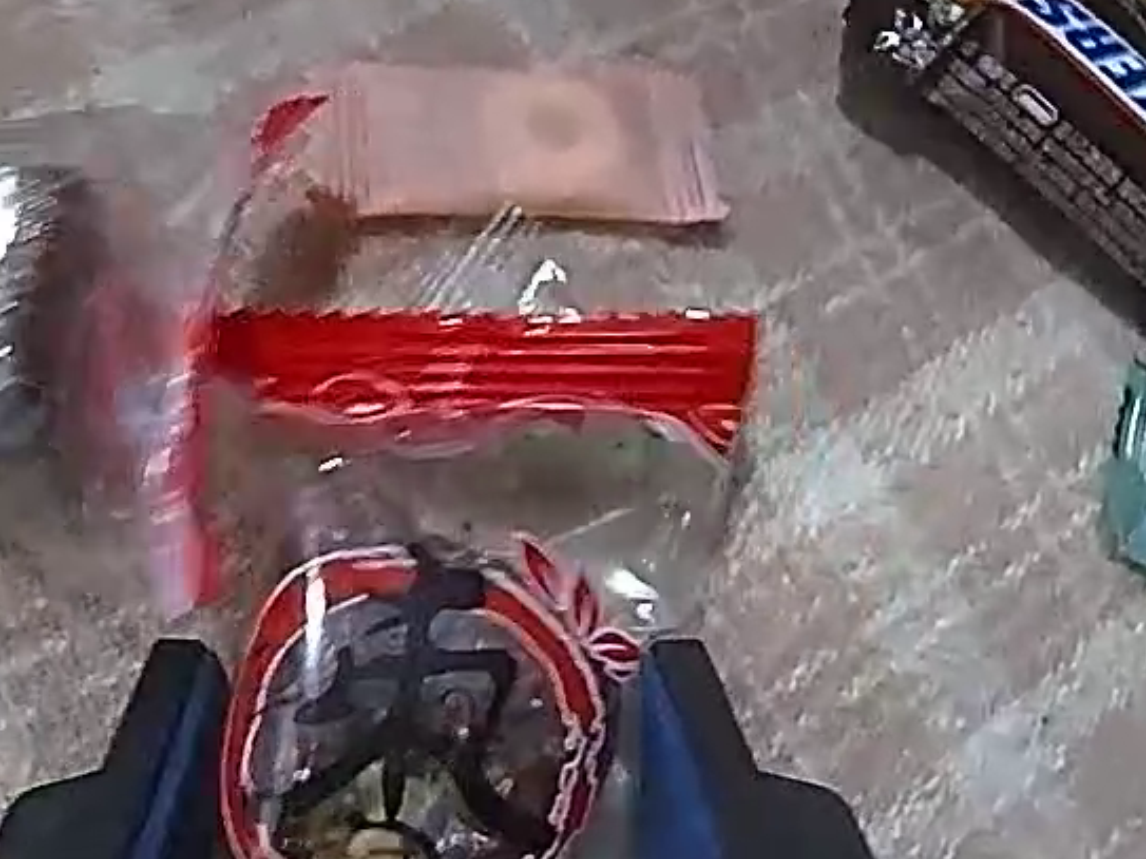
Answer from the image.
> From where this photo was taken, how far away is the pink sachet at (587, 144)? Measure in centimetres.
Approximately 15.4 cm.
> What's the real length of the pink sachet at (587, 144), longest dimension? Measure in centimetres.
Approximately 4.7 cm.
